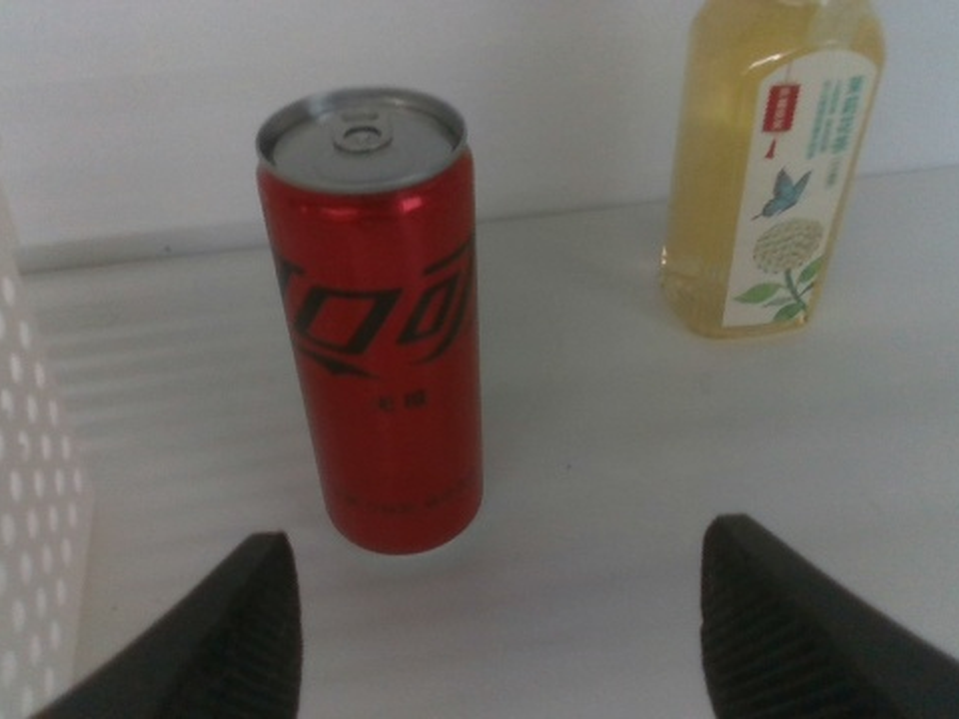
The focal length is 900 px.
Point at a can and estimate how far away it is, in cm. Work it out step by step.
Pixel: (376, 344)
Edge pixels: (289, 326), (476, 315)
Span in pixels = sqrt((476 - 289)**2 + (326 - 315)**2) = 187 px
True span ~ 5.1 cm
Distance = focal length * true span / span in pixels = 900 * 5.1 / 187 = 24.5 cm
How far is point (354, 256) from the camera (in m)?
0.217
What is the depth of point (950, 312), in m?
0.394
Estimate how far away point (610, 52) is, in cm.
42.3
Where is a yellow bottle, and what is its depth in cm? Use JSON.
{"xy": [776, 170], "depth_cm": 32.9}
